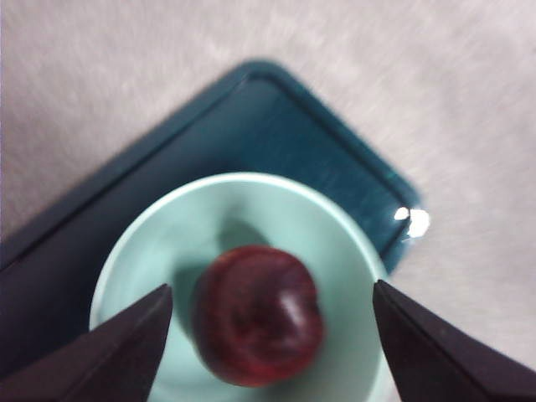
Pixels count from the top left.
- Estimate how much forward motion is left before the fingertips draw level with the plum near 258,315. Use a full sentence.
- The axial distance from the jaws to the plum near 258,315 is 26 millimetres.
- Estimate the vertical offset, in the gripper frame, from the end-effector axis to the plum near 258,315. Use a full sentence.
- The up/down move of the end effector in its own frame that lines it up with the plum near 258,315 is 28 millimetres down.
